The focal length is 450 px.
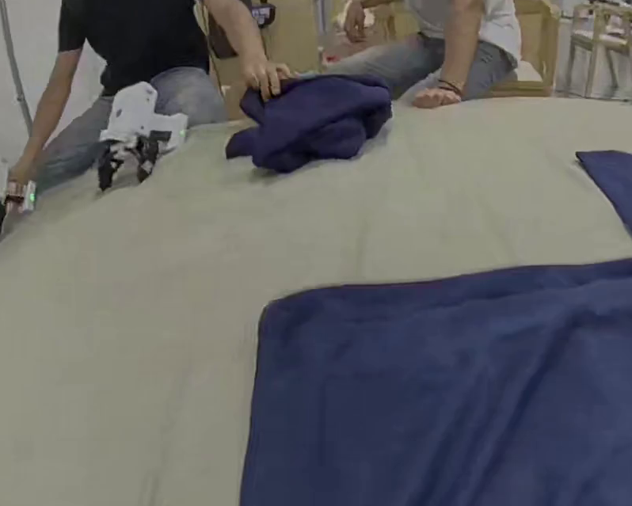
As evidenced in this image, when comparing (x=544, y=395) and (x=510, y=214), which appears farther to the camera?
(x=510, y=214)

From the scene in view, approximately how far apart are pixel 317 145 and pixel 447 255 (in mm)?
343

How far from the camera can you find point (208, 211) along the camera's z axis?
2.119ft

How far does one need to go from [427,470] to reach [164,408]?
219mm

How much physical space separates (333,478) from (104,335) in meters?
0.326

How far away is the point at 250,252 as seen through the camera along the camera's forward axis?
509 millimetres

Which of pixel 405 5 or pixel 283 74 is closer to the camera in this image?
pixel 283 74

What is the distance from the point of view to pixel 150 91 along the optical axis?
3.142 feet

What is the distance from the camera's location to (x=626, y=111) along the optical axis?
83.5cm

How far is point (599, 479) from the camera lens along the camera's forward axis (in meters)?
0.186

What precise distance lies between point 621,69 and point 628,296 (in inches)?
144.29

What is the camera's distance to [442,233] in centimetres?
45.5

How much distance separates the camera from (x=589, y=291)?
31.1 cm

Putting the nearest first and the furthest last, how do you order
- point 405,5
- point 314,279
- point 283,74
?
point 314,279
point 283,74
point 405,5

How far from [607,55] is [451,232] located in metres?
3.463

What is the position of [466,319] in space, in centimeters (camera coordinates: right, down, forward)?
(11.1, 4.8, 31.8)

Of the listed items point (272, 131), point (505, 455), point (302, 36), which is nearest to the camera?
point (505, 455)

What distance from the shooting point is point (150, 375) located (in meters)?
0.381

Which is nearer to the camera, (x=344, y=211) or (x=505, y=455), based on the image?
(x=505, y=455)

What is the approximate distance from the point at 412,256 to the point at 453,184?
175mm

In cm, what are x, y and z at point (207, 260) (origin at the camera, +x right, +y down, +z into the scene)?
(-12.3, 0.3, 52.1)

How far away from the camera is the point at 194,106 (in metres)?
1.256

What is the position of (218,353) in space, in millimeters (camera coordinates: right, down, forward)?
(-84, 79, 378)
